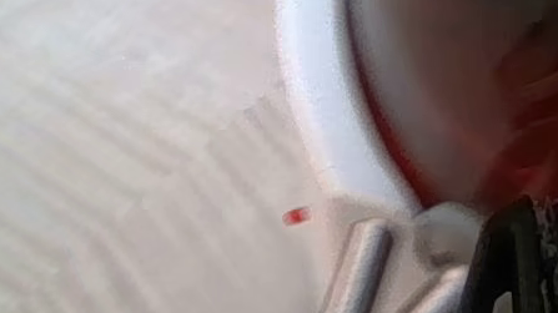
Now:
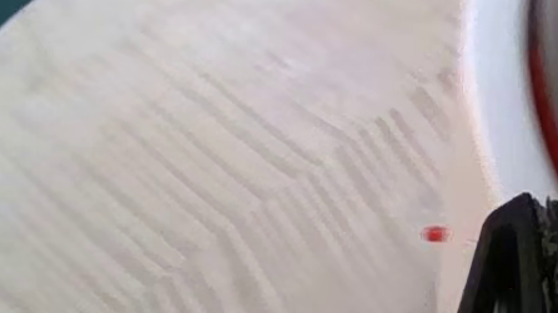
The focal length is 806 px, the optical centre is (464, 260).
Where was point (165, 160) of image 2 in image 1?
[28, 167]
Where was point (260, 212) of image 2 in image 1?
[133, 212]
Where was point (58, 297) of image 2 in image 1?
out of view
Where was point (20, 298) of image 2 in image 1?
out of view
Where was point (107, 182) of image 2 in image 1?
out of view
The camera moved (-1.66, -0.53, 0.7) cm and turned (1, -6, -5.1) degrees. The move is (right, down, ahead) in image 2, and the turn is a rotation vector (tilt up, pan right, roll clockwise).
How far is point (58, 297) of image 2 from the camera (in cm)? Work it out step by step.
In image 1: out of view, so can't triangulate
Depth by eye ≈ 39.0 cm
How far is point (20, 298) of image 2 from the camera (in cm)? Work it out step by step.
In image 1: out of view, so can't triangulate
Depth by eye ≈ 38.9 cm
